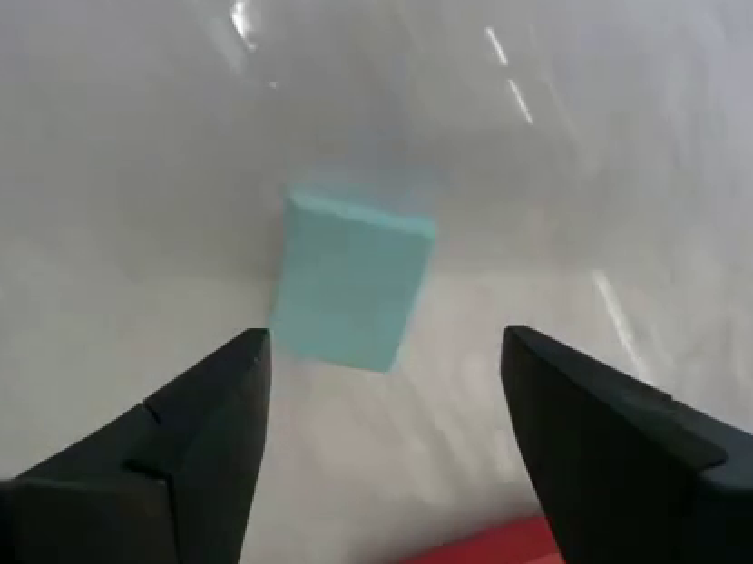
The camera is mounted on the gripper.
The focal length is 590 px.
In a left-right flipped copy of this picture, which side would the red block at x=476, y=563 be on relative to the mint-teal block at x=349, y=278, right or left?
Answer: left
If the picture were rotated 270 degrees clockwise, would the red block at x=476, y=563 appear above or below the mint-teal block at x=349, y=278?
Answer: above
